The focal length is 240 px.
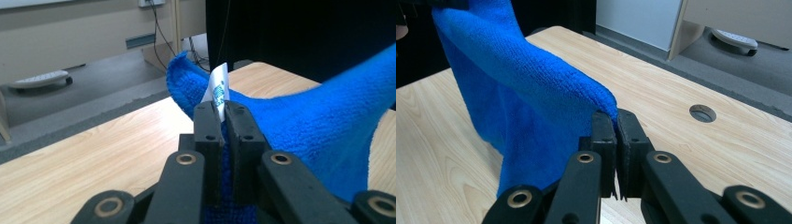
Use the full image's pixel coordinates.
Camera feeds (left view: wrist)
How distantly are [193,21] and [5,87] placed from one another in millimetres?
1477

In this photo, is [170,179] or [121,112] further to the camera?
[121,112]

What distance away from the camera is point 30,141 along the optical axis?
128.9 centimetres

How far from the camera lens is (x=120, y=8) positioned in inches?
54.52

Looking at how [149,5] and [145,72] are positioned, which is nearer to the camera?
[149,5]

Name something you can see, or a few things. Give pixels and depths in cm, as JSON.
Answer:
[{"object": "small white label", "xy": [218, 88], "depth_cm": 13.4}]

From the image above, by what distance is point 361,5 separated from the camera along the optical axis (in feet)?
3.485

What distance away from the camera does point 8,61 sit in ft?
3.814

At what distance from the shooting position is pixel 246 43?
1682 millimetres

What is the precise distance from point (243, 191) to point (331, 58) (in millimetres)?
1413

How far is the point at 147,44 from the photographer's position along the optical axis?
1.604 meters

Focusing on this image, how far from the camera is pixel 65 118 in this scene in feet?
4.769

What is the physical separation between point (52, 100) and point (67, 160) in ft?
4.876

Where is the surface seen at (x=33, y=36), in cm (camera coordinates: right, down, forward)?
(-83.7, -38.3, 118.3)

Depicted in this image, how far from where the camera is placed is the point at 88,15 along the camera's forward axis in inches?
51.03

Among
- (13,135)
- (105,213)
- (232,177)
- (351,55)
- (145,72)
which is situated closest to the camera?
(105,213)

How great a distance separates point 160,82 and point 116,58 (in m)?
0.680

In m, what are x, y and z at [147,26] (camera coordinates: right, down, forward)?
(-0.336, -0.559, 1.546)
